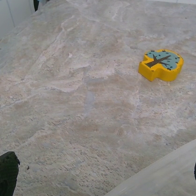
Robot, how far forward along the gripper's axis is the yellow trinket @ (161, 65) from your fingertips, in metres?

The gripper's remaining advance to be level with the yellow trinket @ (161, 65) is 0.143 metres.

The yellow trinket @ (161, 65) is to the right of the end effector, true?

Yes

